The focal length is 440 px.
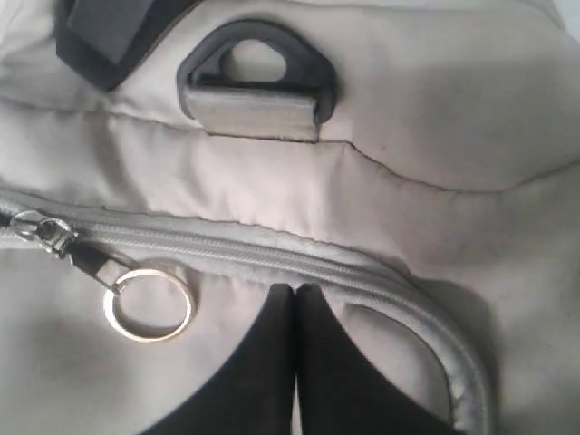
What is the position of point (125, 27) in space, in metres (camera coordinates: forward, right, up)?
(0.130, -0.047, 0.049)

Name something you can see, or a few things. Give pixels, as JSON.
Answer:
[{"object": "zipper pull ring", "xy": [109, 309]}]

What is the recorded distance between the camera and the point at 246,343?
0.086m

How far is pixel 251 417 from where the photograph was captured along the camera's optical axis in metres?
0.063

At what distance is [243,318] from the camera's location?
157 millimetres

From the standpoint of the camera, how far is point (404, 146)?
136 millimetres

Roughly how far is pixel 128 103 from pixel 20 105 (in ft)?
0.105

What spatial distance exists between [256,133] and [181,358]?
8.6cm

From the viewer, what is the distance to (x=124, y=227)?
0.148 m

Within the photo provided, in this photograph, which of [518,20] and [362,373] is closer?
[362,373]

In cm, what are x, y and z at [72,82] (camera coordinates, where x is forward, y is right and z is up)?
(14.7, -7.0, 3.7)

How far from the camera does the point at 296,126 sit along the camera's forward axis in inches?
5.23

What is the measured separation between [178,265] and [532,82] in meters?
0.121

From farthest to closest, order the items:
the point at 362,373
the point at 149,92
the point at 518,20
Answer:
1. the point at 149,92
2. the point at 518,20
3. the point at 362,373

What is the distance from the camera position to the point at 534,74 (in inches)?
4.71

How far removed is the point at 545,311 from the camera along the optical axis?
0.134 meters

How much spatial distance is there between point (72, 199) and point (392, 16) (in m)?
0.113

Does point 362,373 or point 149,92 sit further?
point 149,92
